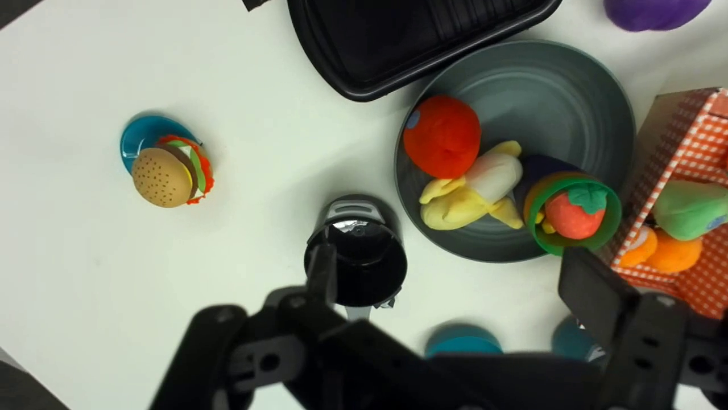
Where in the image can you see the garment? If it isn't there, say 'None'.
None

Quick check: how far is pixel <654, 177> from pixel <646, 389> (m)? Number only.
0.386

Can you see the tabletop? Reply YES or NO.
YES.

